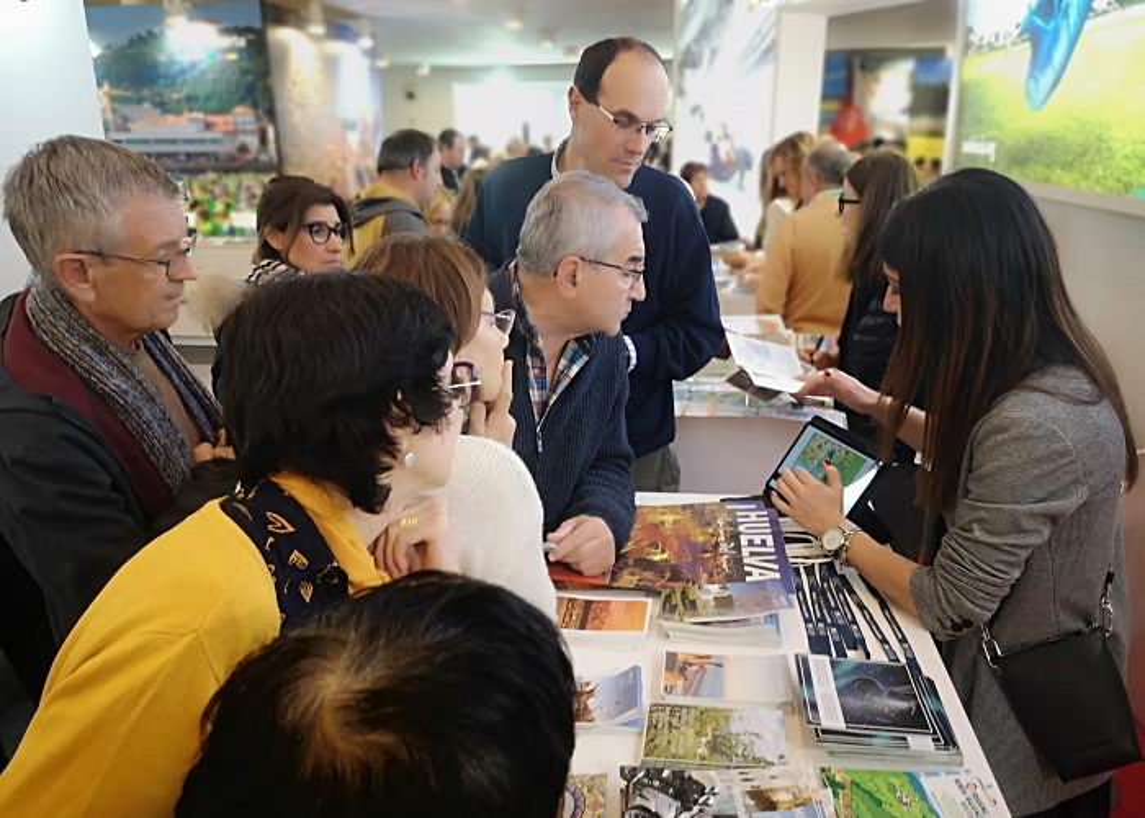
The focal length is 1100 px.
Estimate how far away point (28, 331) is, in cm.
159.4
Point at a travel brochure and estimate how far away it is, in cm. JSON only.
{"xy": [713, 737], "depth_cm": 139.1}
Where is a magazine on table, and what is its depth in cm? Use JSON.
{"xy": [697, 548], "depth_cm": 180.6}
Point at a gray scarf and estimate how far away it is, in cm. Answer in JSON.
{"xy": [128, 382], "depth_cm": 162.6}
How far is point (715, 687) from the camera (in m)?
1.49
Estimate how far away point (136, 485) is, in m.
1.61
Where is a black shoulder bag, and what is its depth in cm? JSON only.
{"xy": [1070, 697], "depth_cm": 159.8}
